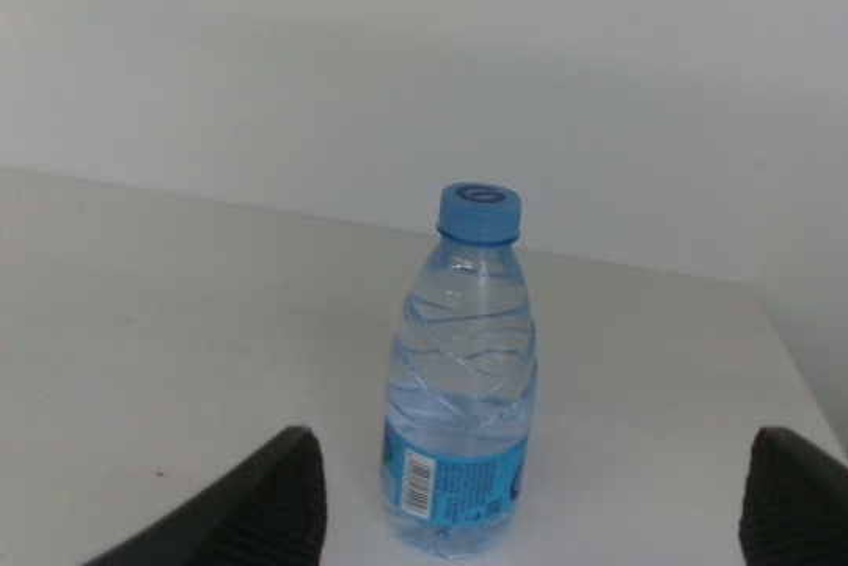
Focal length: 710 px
In this wrist-cam shot, is the blue cap on the left or the right side of the fingers? Tell me briefly.
Left for the blue cap.
teleop check: sideways distance from claw to the bottle? Tell me briefly.
Should be 23 mm left.
What vertical jog, in the gripper's frame, puts the fingertips in line with the blue cap? Tell me briefly.
Looks like 5 mm up.
In the direction the gripper is pointing, how far off is the blue cap? Tell me briefly.
Roughly 160 mm ahead of the tips.
Along the approach direction, how far is the bottle past the fingertips? Answer in a sentence.
It's 147 mm.
